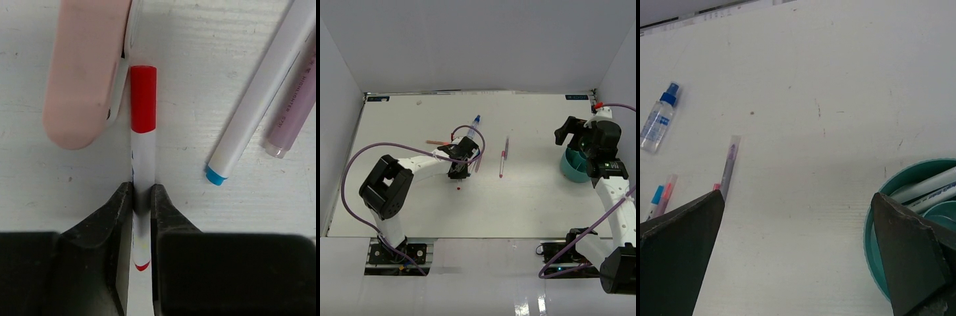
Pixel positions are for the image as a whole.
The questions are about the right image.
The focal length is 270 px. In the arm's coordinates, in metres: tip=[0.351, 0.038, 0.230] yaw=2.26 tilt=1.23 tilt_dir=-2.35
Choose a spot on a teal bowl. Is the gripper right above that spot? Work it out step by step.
Teal bowl: at (870, 241)
Going straight down, the gripper lands at: (849, 234)
Error right in the image: about 0.031 m
Error up in the image: about -0.015 m
Image right, in the arm's axes = (cos(yaw), sin(yaw)) = (cos(2.26), sin(2.26)) = (-0.636, 0.772)
Image up, in the arm's axes = (-sin(yaw), cos(yaw)) = (-0.772, -0.636)
Move = error right * image right + error up * image up = 0.031 * (-0.636, 0.772) + (-0.015) * (-0.772, -0.636) = (-0.008, 0.033) m
Goal = tip + move = (0.351, 0.038) + (-0.008, 0.033) = (0.343, 0.071) m
Distance to move = sqrt((-0.008)^2 + 0.033^2) = 0.034 m
Lined up (within 0.02 m)? 0.034 >= 0.02, so no
